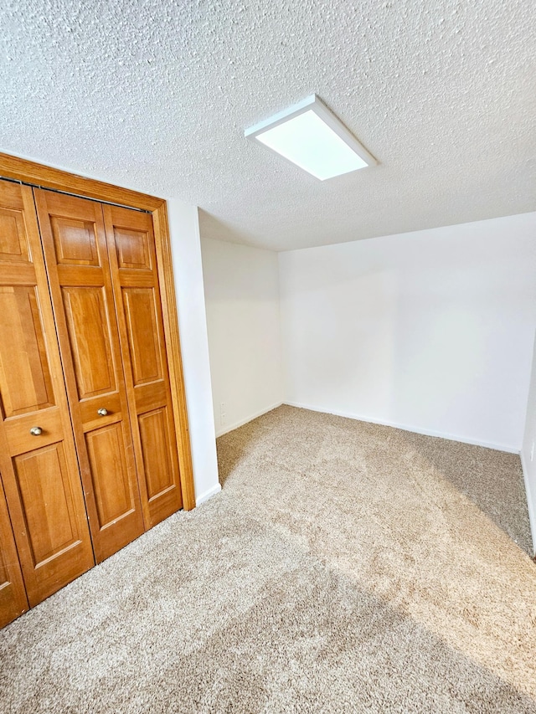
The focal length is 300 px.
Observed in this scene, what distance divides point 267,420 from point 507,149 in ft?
10.6

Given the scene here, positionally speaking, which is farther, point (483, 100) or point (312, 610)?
point (312, 610)

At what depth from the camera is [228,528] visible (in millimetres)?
2029

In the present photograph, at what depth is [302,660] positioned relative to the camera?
1.26 metres

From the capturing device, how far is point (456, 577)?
63.6 inches

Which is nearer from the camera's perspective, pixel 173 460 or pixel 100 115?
pixel 100 115

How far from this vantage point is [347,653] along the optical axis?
1.27 meters

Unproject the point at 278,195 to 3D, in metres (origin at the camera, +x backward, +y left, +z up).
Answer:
(-1.90, -0.07, 1.03)

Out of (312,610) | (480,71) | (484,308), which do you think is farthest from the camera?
(484,308)

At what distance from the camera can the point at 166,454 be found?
2.09 meters

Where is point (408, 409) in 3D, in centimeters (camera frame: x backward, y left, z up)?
(-342, -160, -60)

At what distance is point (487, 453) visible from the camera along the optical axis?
9.43 feet

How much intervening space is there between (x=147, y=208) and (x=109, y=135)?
2.15 ft

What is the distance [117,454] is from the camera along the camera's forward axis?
5.98 ft

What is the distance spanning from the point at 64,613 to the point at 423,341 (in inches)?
138

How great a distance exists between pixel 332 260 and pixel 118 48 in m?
3.17

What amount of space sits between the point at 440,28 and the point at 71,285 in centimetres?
175

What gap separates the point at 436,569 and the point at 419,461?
3.97ft

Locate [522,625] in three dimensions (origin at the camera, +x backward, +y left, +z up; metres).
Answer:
(-1.36, -1.16, -1.22)

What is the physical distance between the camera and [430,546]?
1.83m

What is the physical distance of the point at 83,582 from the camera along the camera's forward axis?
5.44ft

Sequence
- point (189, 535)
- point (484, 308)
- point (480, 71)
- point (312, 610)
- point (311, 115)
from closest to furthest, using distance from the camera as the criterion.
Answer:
point (480, 71) → point (311, 115) → point (312, 610) → point (189, 535) → point (484, 308)

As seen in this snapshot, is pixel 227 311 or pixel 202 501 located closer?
pixel 202 501
